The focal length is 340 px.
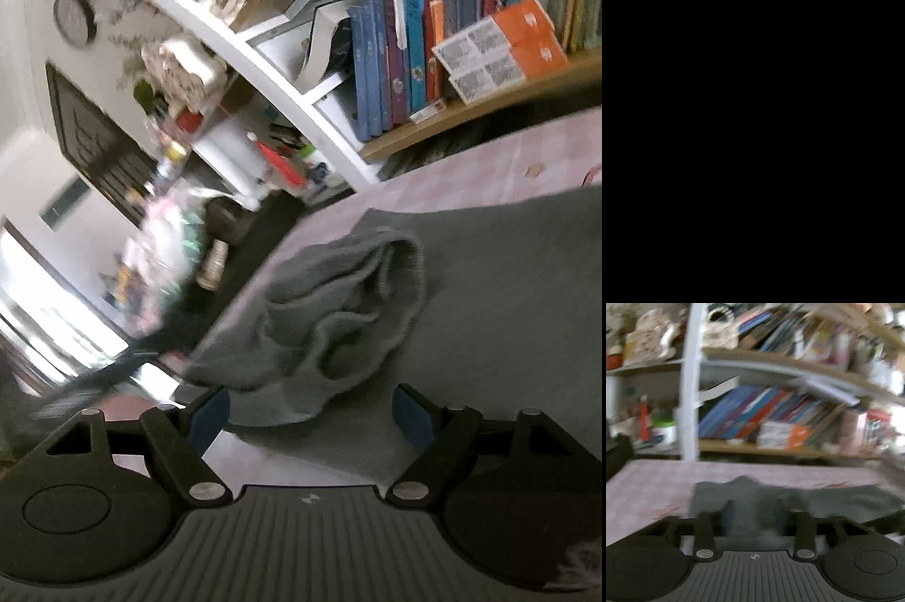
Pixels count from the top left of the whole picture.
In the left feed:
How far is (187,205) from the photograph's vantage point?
26.59 inches

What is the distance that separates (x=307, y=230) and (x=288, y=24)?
0.375m

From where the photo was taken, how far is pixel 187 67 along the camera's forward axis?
1.505 feet

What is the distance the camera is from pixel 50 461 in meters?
0.054

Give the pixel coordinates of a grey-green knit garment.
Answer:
[529, 297]

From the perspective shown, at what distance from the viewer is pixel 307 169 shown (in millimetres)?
637

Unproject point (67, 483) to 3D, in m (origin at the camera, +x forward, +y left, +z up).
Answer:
(0.048, 0.045, -0.035)

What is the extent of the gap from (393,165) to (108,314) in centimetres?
248.5

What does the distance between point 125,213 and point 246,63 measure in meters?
2.340

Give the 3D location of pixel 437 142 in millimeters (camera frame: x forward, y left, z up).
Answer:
(456, -206, 241)

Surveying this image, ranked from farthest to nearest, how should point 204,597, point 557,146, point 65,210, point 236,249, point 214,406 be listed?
point 65,210, point 236,249, point 557,146, point 214,406, point 204,597

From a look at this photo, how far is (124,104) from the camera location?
1199mm

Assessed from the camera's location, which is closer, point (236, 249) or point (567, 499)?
point (567, 499)

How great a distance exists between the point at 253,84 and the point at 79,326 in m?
2.650

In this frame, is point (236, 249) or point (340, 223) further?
point (236, 249)

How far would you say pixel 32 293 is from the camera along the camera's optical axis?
7.092 ft

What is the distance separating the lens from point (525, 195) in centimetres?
21.3

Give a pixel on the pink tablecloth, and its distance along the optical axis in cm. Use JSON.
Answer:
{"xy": [459, 186], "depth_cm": 30.0}

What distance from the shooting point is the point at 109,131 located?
4.807ft
